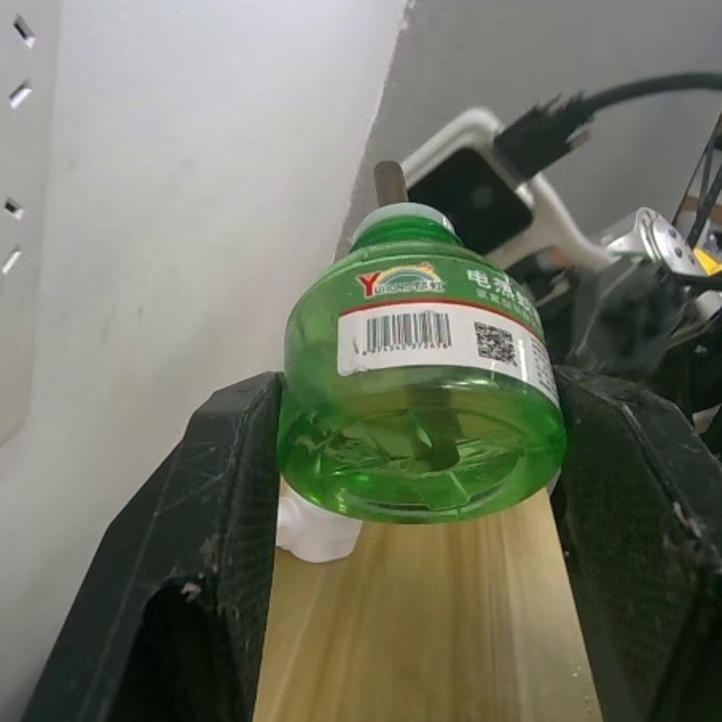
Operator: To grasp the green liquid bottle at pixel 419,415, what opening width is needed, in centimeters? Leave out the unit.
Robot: 4.0
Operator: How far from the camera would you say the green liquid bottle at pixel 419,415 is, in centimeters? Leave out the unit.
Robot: 8.8
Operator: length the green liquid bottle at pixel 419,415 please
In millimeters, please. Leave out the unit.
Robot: 63
